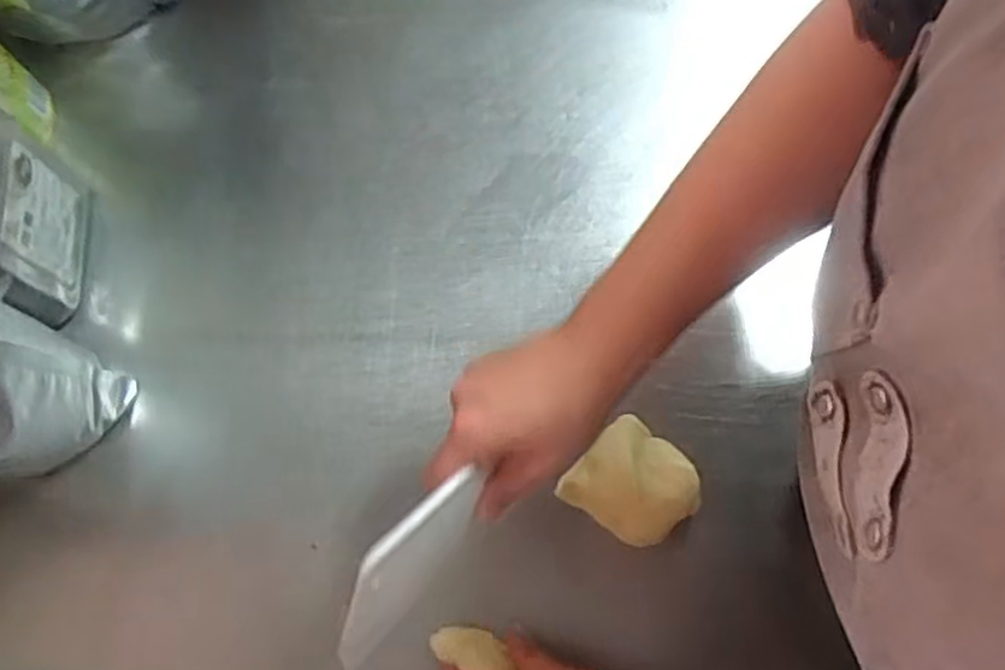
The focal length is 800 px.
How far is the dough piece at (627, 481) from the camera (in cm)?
56.5
